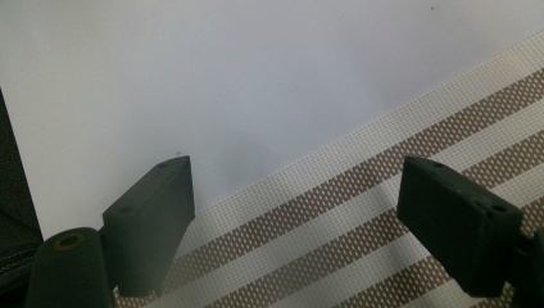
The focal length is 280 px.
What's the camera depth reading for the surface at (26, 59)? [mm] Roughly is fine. about 152 millimeters
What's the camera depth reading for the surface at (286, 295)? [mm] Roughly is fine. about 115 millimeters
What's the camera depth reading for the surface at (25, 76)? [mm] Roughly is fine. about 150 millimeters
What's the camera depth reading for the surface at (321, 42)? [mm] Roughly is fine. about 137 millimeters
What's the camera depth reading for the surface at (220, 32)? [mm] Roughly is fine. about 143 millimeters
